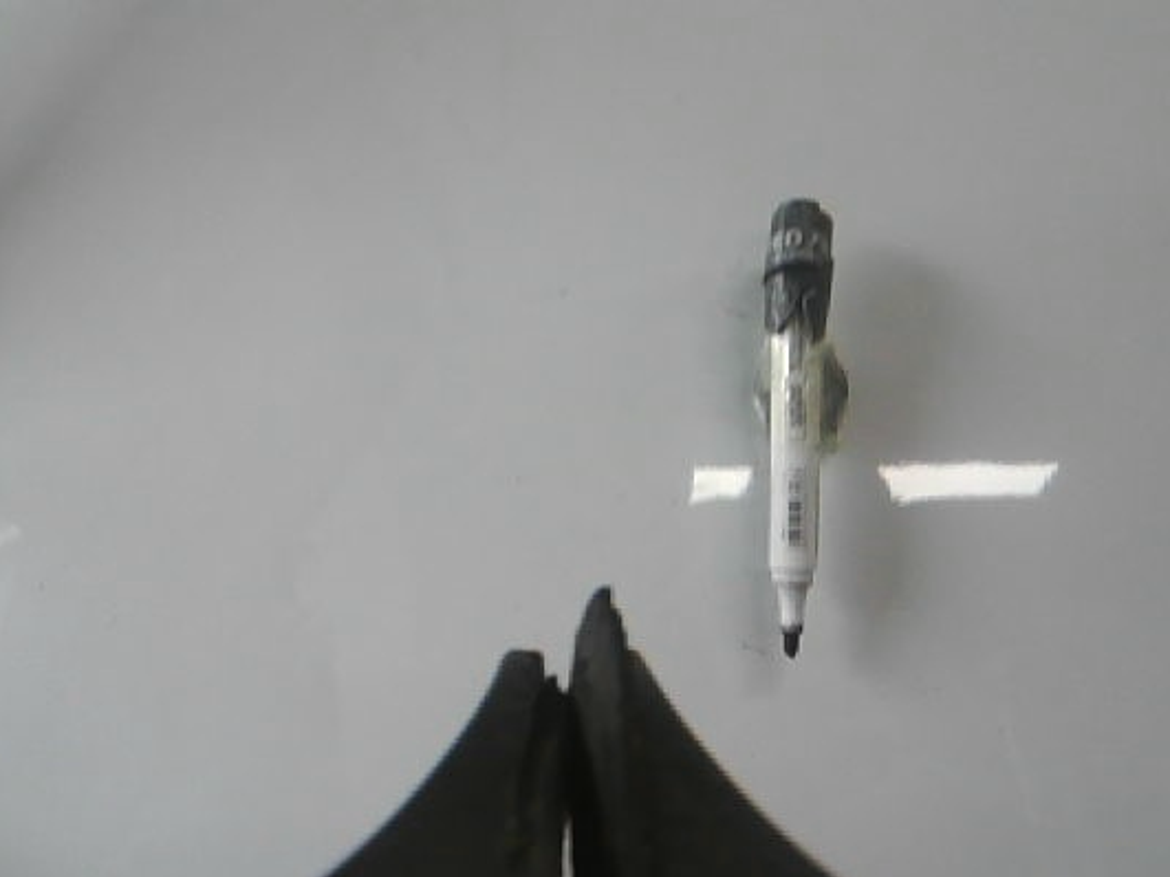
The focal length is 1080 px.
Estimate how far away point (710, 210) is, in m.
0.36
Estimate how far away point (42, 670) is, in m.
0.36
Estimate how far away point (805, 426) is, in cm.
32.7
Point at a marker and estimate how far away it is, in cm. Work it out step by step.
Location: (798, 358)
Opposite edges: (797, 201), (810, 586)
Size in the image = sqrt((810 - 797)^2 + (586 - 201)^2) = 385 px
Physical size: about 11.6 cm
Distance from the camera = focal length * physical size / size in the image = 1080 * 11.6 / 385 = 32.5 cm
